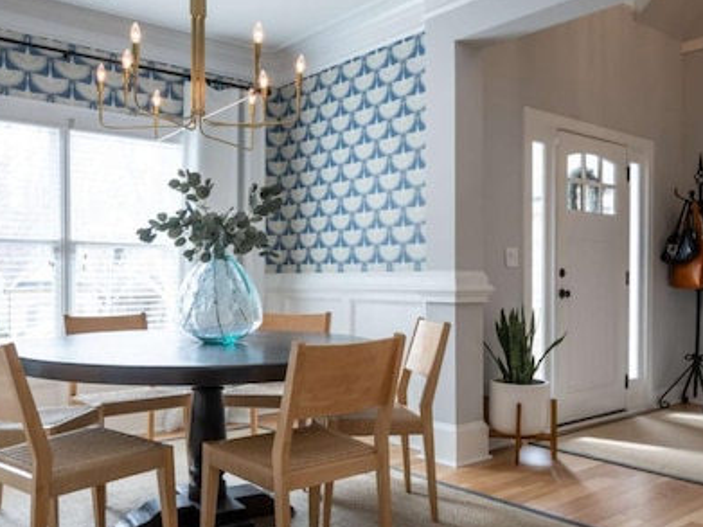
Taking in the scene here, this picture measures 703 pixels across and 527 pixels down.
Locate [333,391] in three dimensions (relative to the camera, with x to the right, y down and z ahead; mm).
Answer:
(-49, 360, 1939)

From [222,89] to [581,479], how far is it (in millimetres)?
3240

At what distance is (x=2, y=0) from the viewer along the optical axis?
12.5ft

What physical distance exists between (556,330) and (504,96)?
4.69 ft

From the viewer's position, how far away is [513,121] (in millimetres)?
3930

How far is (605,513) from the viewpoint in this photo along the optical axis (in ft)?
8.92

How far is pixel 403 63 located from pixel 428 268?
1192 millimetres

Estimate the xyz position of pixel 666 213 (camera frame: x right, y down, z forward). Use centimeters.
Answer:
(231, -37, 501)

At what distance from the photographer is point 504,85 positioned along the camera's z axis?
12.7ft

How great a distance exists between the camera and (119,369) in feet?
6.37

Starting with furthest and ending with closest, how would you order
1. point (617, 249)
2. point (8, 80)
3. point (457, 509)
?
point (617, 249), point (8, 80), point (457, 509)

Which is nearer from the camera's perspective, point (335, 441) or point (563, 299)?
point (335, 441)

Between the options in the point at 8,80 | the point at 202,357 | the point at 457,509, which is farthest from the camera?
the point at 8,80

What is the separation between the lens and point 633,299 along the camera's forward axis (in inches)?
189

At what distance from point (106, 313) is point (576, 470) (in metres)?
2.83

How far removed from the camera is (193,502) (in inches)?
102

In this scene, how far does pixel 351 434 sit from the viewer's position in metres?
2.66

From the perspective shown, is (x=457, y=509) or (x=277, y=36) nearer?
(x=457, y=509)

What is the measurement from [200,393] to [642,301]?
137 inches

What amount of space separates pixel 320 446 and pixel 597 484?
1623 mm

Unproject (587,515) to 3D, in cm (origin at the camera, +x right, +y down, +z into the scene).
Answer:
(94, 101, 270)

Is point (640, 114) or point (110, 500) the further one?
point (640, 114)

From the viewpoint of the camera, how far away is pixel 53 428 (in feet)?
8.26
